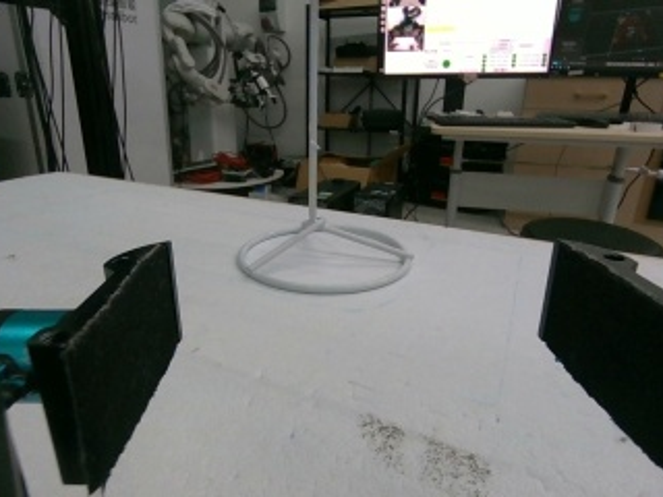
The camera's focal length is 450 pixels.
Measured in 3D, the distance from the point at (x=150, y=375) to the point at (x=347, y=160) is 9.7 ft.
In this photo, of the point at (x=218, y=199) and the point at (x=620, y=69), the one closer to the camera is the point at (x=218, y=199).
Looking through the camera, the point at (x=210, y=154) is about 9.1 ft away.
In this image, the depth of the point at (x=347, y=160) is roughly 9.8 ft.
Of the point at (x=336, y=384) and the point at (x=150, y=375), the one nearer the lens is the point at (x=150, y=375).
The straight-line distance between the point at (x=336, y=384) and the point at (x=218, y=199) is 1.2 ft.
The vector from the point at (x=210, y=154) to the point at (x=620, y=69) has a length of 6.9 ft.
Seen from the camera, the point at (x=384, y=114) lies at a depth of 9.8 ft.
